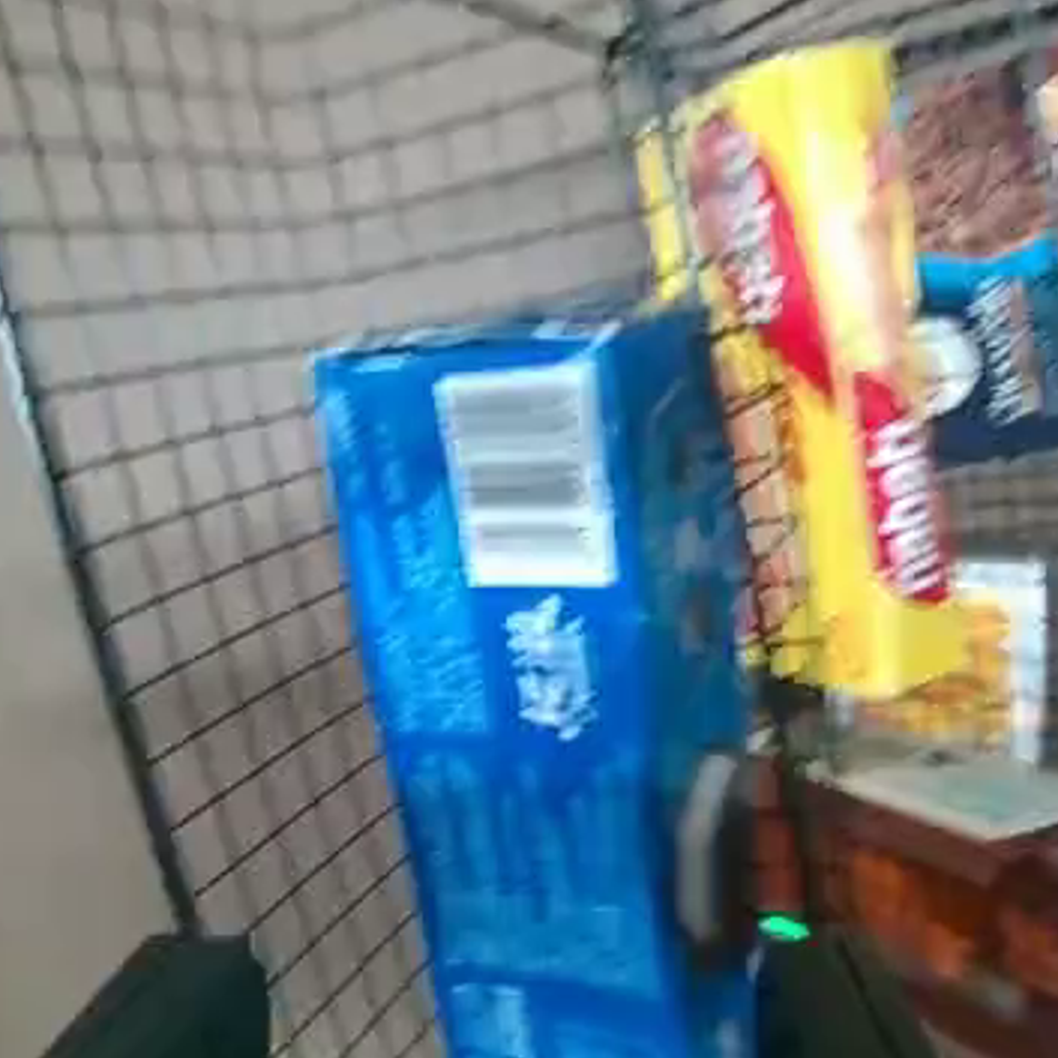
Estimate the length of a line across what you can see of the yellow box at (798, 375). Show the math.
Physical size ≈ 19.4 cm
Edge pixels: (760, 65), (836, 686)
Apparent size = √((836 − 760)² + (686 − 65)²) = 626 px
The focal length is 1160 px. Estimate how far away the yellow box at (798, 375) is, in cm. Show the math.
Distance from the camera = focal length × physical size ÷ apparent size = 1160 × 19.4 ÷ 626 = 35.9 cm
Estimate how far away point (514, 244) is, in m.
0.607
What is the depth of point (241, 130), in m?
0.649
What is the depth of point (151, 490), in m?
0.748
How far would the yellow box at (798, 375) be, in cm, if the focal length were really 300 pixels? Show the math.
Distance from the camera = focal length × physical size ÷ apparent size = 300 × 19.4 ÷ 626 = 9.3 cm
